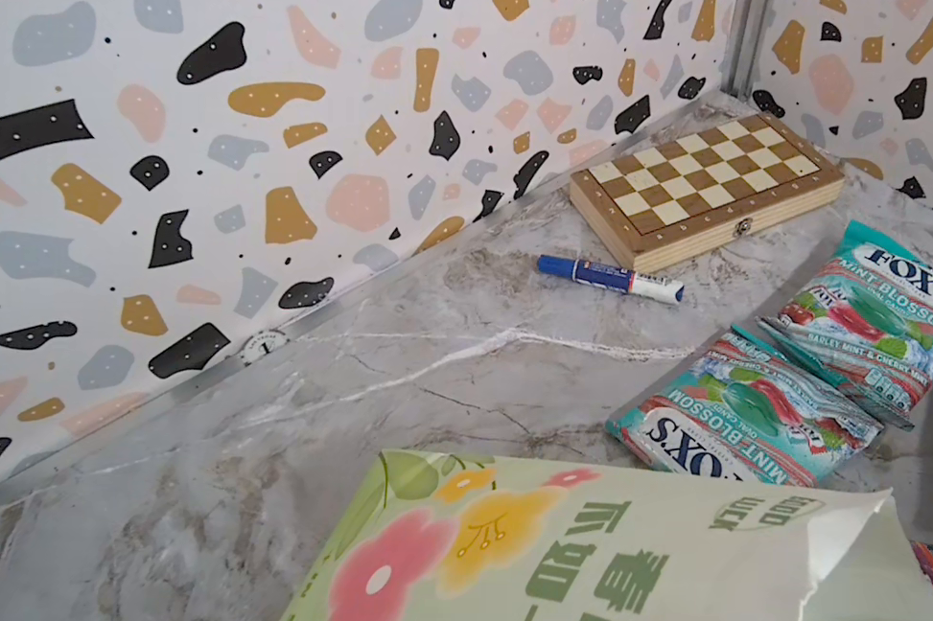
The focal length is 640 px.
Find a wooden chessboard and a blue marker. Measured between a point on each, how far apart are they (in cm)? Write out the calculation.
Wooden chessboard: at (672, 200), depth: about 59.7 cm
Blue marker: at (589, 272), depth: about 56.1 cm
Offset across the image: about 10.2 cm
Depth offset = 59.7 - 56.1 = 3.6 cm
Straight-line distance = sqrt(offset across the image^2 + depth offset^2) = sqrt(10.2^2 + 3.6^2) = 10.8 cm
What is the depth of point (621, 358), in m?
0.522
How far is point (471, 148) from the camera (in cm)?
60.1
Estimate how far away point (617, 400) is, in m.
0.498
